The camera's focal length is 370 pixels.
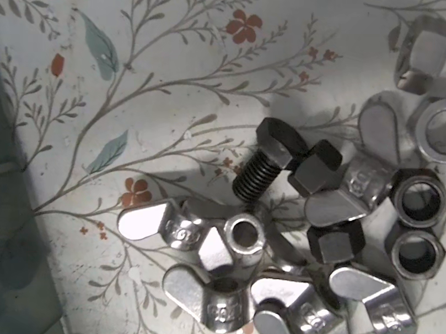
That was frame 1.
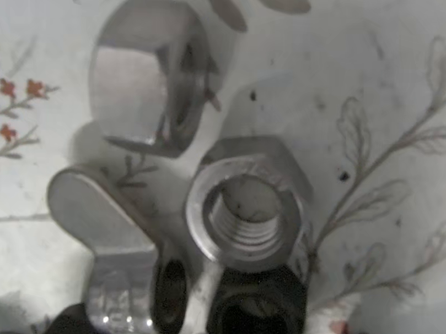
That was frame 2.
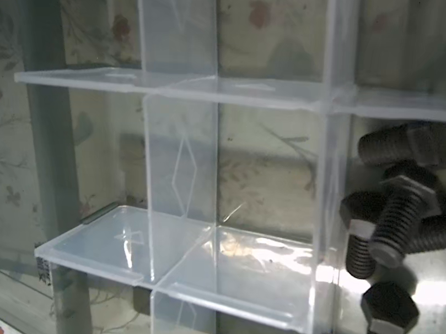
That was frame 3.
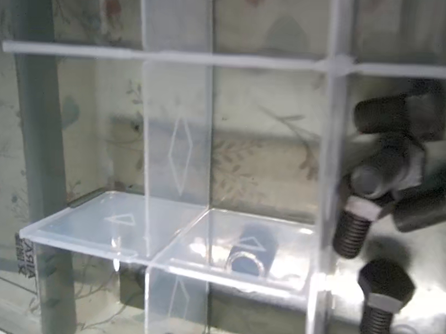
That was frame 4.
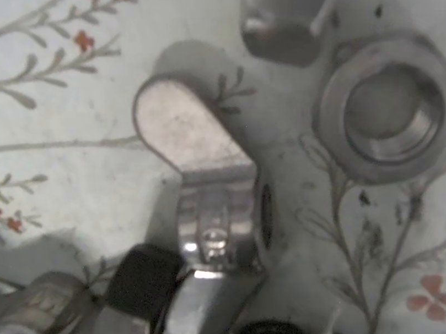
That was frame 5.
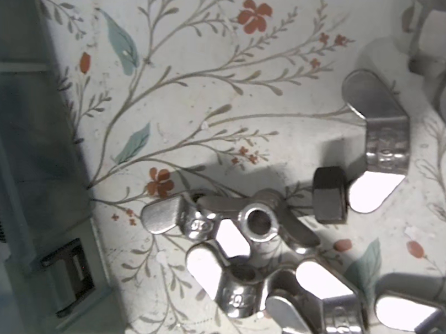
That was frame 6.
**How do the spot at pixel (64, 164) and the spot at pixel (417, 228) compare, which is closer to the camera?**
The spot at pixel (417, 228).

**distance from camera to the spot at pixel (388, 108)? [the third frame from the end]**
137 mm.

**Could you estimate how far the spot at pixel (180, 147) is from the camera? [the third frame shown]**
156 mm.

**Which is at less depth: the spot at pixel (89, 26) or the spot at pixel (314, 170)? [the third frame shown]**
The spot at pixel (314, 170).

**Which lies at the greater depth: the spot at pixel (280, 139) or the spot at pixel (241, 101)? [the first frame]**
The spot at pixel (241, 101).

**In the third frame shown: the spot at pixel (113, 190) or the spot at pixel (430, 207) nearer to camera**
The spot at pixel (430, 207).

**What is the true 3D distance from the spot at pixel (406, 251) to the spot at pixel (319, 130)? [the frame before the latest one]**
38 mm.

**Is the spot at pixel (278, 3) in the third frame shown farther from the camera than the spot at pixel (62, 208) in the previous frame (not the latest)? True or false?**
True.

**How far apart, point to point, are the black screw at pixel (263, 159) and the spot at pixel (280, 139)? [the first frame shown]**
13 mm.

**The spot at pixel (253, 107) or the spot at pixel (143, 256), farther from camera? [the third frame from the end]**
The spot at pixel (253, 107).

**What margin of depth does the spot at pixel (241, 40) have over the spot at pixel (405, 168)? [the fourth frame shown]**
37 mm.

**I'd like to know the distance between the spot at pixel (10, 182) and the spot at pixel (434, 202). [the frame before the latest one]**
99 mm.

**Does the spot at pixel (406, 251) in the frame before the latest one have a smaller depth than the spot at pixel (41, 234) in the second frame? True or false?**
True.

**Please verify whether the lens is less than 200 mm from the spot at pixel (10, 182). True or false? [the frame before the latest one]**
True.

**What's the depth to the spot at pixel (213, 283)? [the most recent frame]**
178 mm.

